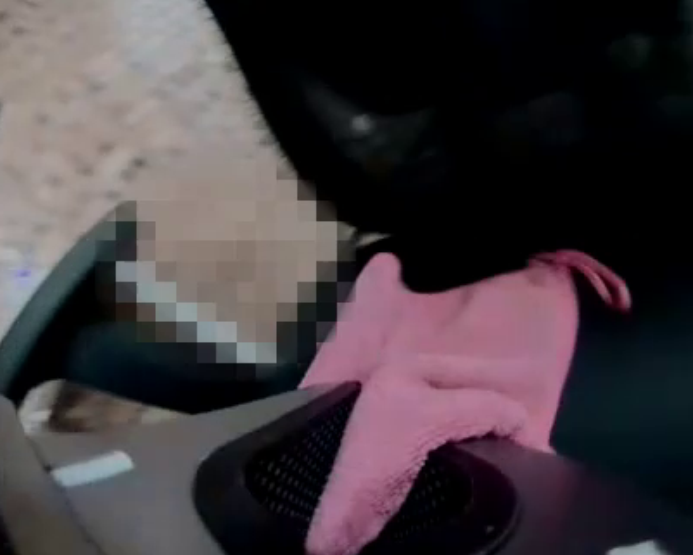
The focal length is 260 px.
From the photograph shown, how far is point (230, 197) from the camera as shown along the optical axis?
872mm

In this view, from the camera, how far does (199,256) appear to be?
0.85 m

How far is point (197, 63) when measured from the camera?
2.260 ft

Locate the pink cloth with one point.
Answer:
[453, 351]

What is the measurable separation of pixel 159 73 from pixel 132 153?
0.29m

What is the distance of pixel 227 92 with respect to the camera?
0.78m

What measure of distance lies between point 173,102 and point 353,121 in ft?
2.91

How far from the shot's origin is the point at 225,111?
79.2 cm

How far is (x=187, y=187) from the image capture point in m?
0.78

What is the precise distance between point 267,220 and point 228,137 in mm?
334

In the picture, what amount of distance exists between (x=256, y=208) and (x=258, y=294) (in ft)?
1.08

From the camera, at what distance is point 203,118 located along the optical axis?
2.478ft

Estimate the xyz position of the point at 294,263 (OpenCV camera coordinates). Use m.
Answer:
(-0.213, -0.056, 1.065)

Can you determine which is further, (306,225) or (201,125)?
(306,225)

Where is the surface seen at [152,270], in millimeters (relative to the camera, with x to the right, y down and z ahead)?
(-636, -13, 764)

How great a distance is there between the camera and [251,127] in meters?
0.86

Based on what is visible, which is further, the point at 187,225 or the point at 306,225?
the point at 306,225
